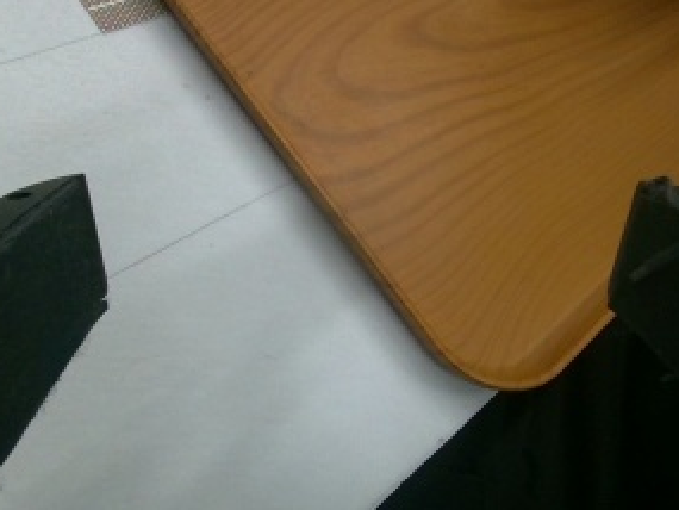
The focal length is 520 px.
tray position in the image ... column 482, row 137
